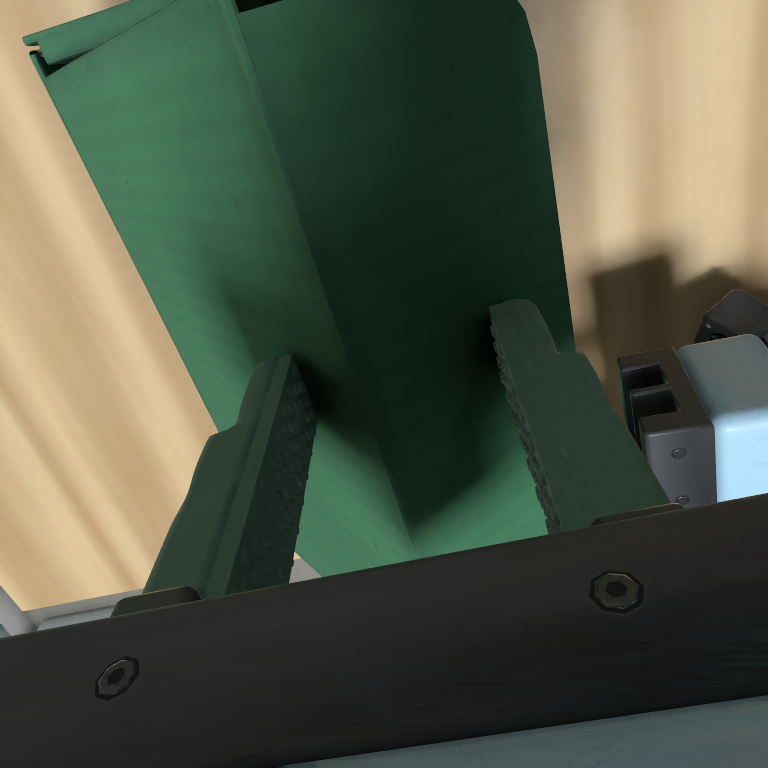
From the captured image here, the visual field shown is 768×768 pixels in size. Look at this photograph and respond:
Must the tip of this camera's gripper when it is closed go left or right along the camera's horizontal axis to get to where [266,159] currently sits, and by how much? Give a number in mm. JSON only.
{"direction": "left", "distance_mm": 25}

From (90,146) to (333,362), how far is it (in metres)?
0.120

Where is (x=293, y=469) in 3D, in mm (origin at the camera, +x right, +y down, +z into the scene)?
(-19, 18, 130)

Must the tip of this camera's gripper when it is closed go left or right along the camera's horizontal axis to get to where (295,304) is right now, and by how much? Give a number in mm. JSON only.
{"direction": "left", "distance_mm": 23}

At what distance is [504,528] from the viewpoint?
17.6cm

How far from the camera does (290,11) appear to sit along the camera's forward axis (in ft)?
0.340

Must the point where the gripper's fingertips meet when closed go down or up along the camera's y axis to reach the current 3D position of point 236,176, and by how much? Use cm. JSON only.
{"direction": "up", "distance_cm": 3.7}

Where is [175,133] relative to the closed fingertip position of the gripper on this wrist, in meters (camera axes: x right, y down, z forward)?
(-0.050, -0.051, -0.014)

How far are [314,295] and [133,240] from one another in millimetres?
115

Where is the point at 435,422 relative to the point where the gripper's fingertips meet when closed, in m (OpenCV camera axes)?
(0.009, 0.014, -0.003)

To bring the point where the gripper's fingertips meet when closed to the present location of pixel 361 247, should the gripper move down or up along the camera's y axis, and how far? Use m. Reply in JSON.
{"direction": "up", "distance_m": 0.023}

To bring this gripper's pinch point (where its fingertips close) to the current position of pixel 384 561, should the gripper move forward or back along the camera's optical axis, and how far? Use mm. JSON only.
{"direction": "forward", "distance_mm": 30}

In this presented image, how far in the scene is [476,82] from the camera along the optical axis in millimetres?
126

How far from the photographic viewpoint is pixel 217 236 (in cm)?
15.1

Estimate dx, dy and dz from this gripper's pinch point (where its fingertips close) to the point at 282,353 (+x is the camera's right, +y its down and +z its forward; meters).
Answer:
(-0.030, -0.003, 0.005)

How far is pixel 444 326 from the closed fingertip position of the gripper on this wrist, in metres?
0.017

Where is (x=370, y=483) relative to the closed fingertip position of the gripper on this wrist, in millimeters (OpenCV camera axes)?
(-7, 30, 5)

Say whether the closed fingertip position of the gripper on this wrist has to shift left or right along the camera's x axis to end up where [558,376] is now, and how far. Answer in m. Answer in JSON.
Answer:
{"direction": "right", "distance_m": 0.027}

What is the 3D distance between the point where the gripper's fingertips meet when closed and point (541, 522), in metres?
0.070

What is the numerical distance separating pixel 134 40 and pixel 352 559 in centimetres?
15.8
